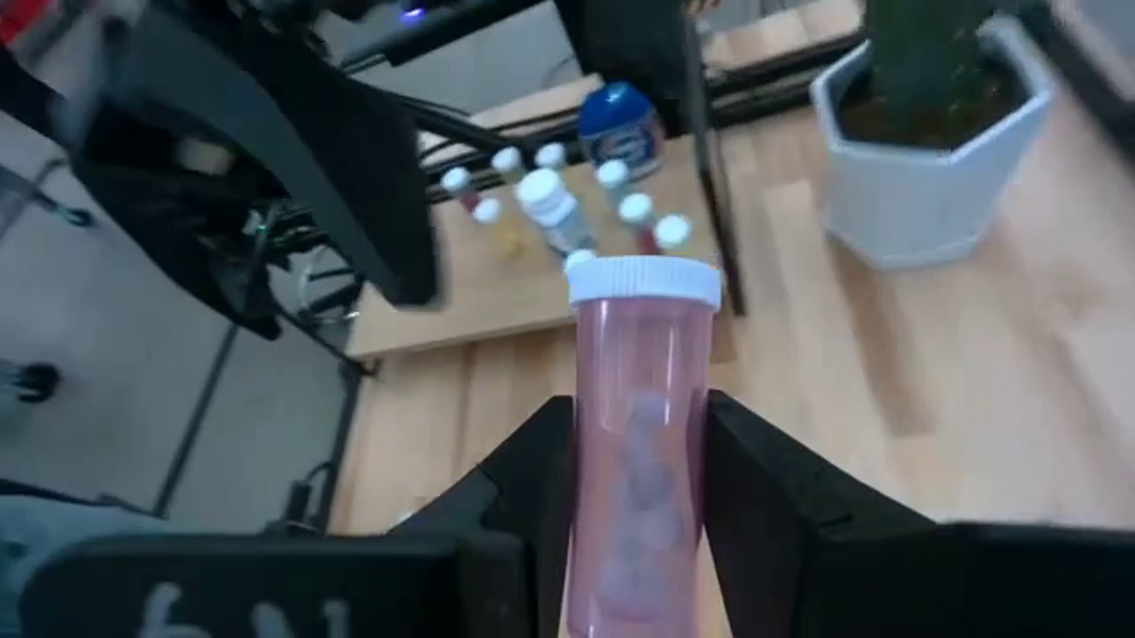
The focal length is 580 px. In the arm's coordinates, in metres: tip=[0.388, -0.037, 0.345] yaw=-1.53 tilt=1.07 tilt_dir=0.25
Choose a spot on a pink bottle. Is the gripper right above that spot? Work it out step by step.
Pink bottle: at (634, 426)
Spot straight below the gripper: (631, 419)
Error right in the picture ≈ 0.003 m
Error up in the picture ≈ -0.007 m
Picture right, in the arm's axes = (cos(yaw), sin(yaw)) = (cos(-1.53), sin(-1.53)) = (0.041, -0.999)
Picture up, in the arm's axes = (-sin(yaw), cos(yaw)) = (0.999, 0.041)
Move = error right × picture right + error up × picture up = 0.003 × (0.041, -0.999) + (-0.007) × (0.999, 0.041) = (-0.007, -0.003) m
Goal = tip + move = (0.388, -0.037) + (-0.007, -0.003) = (0.381, -0.040) m
Distance to move = √((-0.007)² + (-0.003)²) = 0.008 m
Lined up (within 0.02 m)? 0.008 < 0.02, so yes
